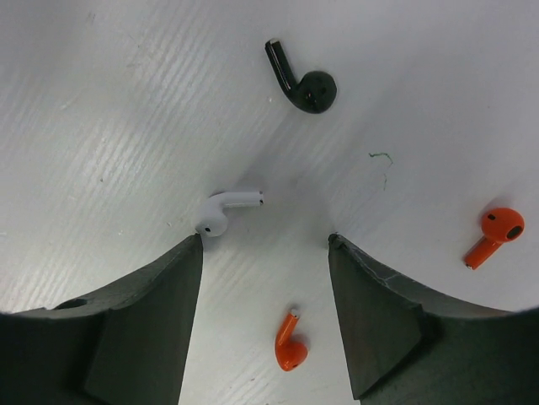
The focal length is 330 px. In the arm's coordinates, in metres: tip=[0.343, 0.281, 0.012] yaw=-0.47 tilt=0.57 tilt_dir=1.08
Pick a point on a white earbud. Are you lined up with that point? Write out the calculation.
White earbud: at (212, 223)
Where the gripper would land: (265, 239)
Gap right in the picture ≈ -0.024 m
Gap up in the picture ≈ 0.008 m
Picture right, in the arm's axes = (cos(yaw), sin(yaw)) = (cos(-0.47), sin(-0.47)) = (0.892, -0.453)
Picture up, in the arm's axes = (-sin(yaw), cos(yaw)) = (0.453, 0.892)
Move = gap right × picture right + gap up × picture up = -0.024 × (0.892, -0.453) + 0.008 × (0.453, 0.892) = (-0.018, 0.018) m
New position = tip + move = (0.343, 0.281) + (-0.018, 0.018) = (0.325, 0.299) m
Distance to move = √((-0.018)² + 0.018²) = 0.025 m
Lined up (within 0.02 m)? 0.025 ≥ 0.02, so no
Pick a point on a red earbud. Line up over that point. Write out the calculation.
Red earbud: at (290, 352)
Where the gripper would land: (265, 239)
Gap right in the picture ≈ 0.012 m
Gap up in the picture ≈ -0.060 m
Picture right, in the arm's axes = (cos(yaw), sin(yaw)) = (cos(-0.47), sin(-0.47)) = (0.892, -0.453)
Picture up, in the arm's axes = (-sin(yaw), cos(yaw)) = (0.453, 0.892)
Move = gap right × picture right + gap up × picture up = 0.012 × (0.892, -0.453) + (-0.060) × (0.453, 0.892) = (-0.016, -0.059) m
New position = tip + move = (0.343, 0.281) + (-0.016, -0.059) = (0.327, 0.222) m
Distance to move = √((-0.016)² + (-0.059)²) = 0.061 m
Lined up already (within 0.02 m)? 0.061 ≥ 0.02, so no
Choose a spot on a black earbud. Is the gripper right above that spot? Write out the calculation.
Black earbud: at (313, 94)
Where the gripper would land: (265, 239)
Gap right in the picture ≈ 0.017 m
Gap up in the picture ≈ 0.063 m
Picture right, in the arm's axes = (cos(yaw), sin(yaw)) = (cos(-0.47), sin(-0.47)) = (0.892, -0.453)
Picture up, in the arm's axes = (-sin(yaw), cos(yaw)) = (0.453, 0.892)
Move = gap right × picture right + gap up × picture up = 0.017 × (0.892, -0.453) + 0.063 × (0.453, 0.892) = (0.044, 0.048) m
New position = tip + move = (0.343, 0.281) + (0.044, 0.048) = (0.387, 0.329) m
Distance to move = √(0.044² + 0.048²) = 0.065 m
Lined up (within 0.02 m)? 0.065 ≥ 0.02, so no
